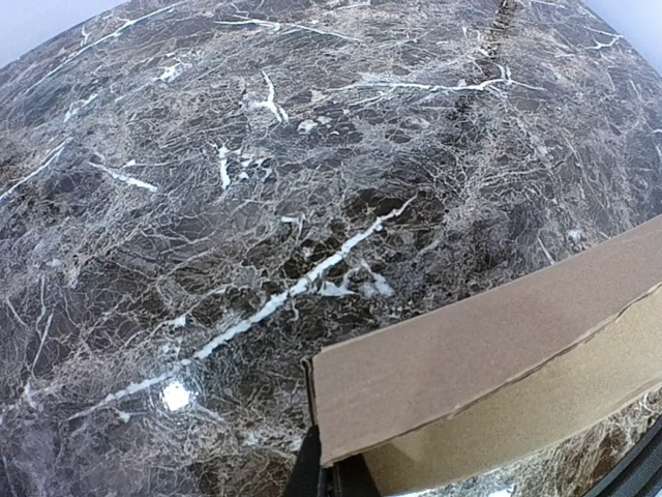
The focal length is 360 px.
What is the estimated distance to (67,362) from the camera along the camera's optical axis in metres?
0.188

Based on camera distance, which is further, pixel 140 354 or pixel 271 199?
pixel 271 199

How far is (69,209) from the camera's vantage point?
0.771 ft

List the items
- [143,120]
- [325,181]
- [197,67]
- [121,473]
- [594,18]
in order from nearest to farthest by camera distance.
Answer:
1. [121,473]
2. [325,181]
3. [143,120]
4. [197,67]
5. [594,18]

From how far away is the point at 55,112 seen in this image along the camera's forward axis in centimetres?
28.4

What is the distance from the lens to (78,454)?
0.165 m

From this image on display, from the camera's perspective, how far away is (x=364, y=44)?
0.309 meters

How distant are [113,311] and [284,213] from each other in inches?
5.23

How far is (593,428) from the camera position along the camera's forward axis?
169 millimetres

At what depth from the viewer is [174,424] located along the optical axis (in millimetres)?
178

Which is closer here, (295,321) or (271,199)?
(295,321)

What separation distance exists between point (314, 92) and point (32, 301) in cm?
28.3

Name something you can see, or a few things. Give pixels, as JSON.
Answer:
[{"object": "box", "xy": [497, 351]}]

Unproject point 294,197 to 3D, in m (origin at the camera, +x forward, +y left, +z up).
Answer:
(0.237, 0.019, 0.035)

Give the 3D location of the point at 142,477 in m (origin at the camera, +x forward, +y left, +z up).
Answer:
(0.163, 0.108, -0.136)

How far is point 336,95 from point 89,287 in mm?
242

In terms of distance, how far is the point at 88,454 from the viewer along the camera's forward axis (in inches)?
6.51

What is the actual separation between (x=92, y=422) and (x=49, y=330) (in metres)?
0.075
